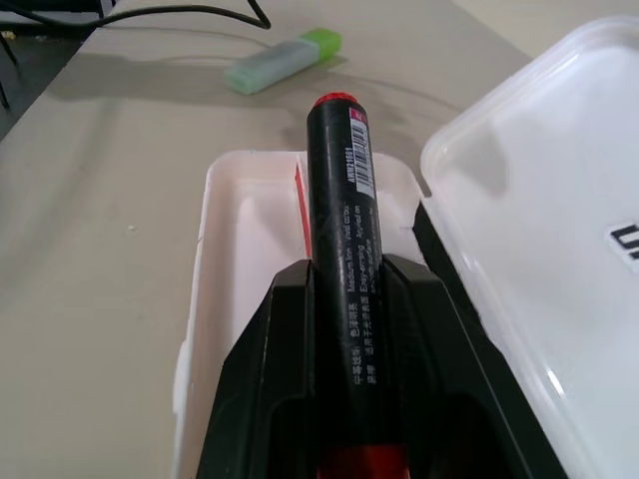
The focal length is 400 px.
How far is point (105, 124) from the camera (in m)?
0.213
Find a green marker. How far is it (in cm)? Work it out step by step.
Location: (283, 60)
Edges: (277, 44), (290, 76)
Apparent span = √((290 − 277)² + (76 − 44)²) = 35 px
Real span ≈ 2.4 cm
Depth = focal length × real span / apparent span = 400 × 2.4 / 35 = 27.4 cm
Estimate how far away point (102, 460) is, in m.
0.102
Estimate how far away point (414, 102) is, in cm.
25.8
